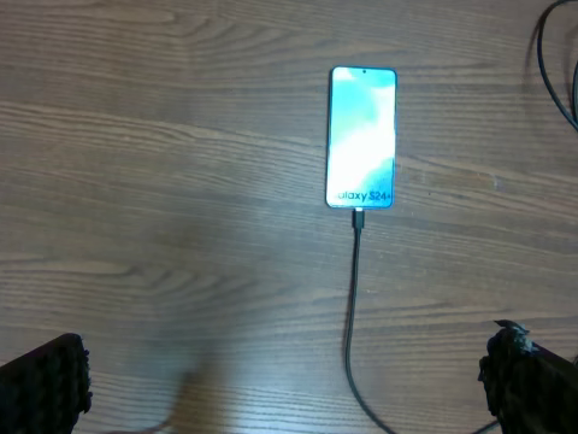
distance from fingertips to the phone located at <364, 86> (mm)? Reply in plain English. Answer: Distance is 400 mm.
